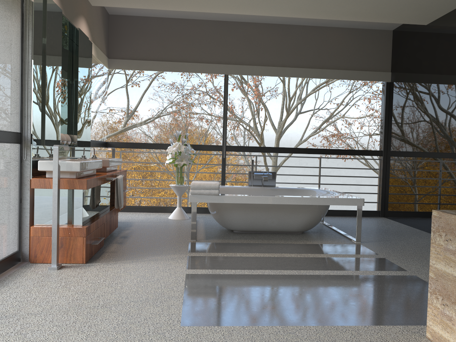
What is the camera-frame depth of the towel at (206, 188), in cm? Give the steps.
Edge pixels: (190, 187), (219, 188)
Actual span parallel to the image plane ≈ 32.5 cm
Apparent span = sqrt((219 - 190)^2 + (188 - 187)^2) = 29 px
Focal length ≈ 390 px
Distance = focal length * actual span / apparent span = 390 * 32.5 / 29 = 437.1 cm
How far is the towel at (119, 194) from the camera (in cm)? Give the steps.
Edge pixels: (120, 174), (120, 210)
Actual span parallel to the image plane ≈ 38.5 cm
Apparent span = 210 - 174 = 36 px
Distance = focal length * actual span / apparent span = 390 * 38.5 / 36 = 417.1 cm
